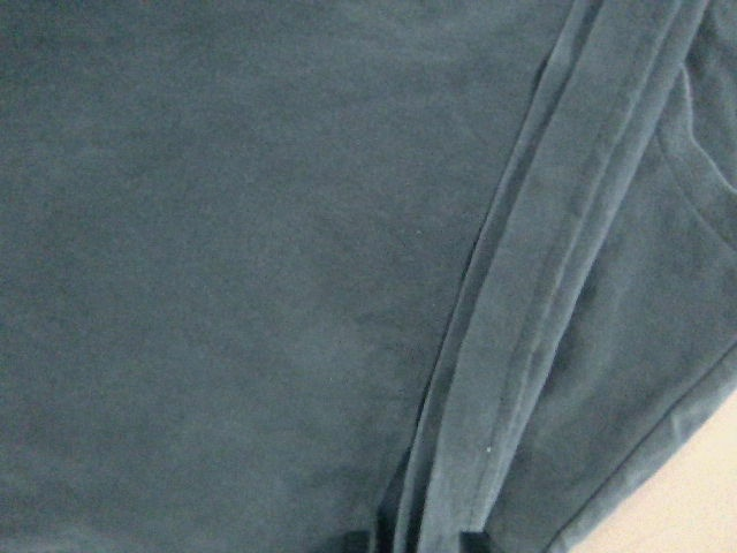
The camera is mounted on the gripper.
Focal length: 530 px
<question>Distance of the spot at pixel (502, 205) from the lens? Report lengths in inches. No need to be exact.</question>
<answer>7</answer>
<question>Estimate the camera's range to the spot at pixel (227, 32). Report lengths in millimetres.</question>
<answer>158</answer>
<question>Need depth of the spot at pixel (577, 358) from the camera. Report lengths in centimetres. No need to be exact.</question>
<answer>17</answer>
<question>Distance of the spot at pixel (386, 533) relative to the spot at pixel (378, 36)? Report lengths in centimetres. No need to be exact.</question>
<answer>15</answer>
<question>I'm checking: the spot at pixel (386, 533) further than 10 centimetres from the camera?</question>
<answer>yes</answer>
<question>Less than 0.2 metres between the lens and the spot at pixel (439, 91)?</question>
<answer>yes</answer>
